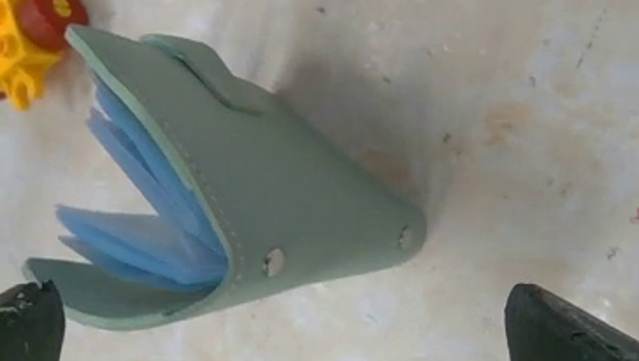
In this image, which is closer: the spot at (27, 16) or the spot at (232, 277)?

the spot at (232, 277)

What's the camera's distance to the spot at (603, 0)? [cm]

roughly 21.8 cm

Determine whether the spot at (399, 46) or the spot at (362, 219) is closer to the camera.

the spot at (362, 219)

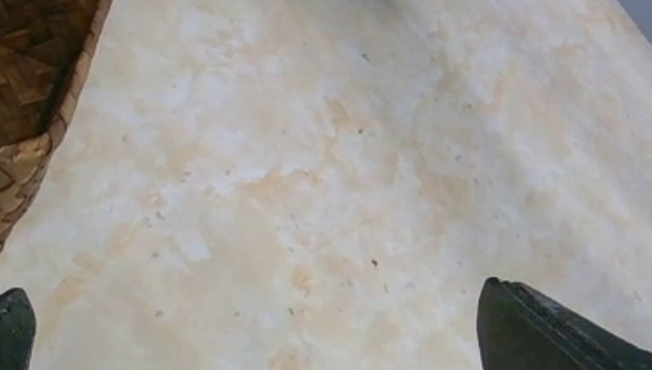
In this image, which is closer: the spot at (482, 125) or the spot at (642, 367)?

the spot at (642, 367)

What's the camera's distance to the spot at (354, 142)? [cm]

roughly 42.3 cm

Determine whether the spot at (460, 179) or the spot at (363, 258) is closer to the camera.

the spot at (363, 258)

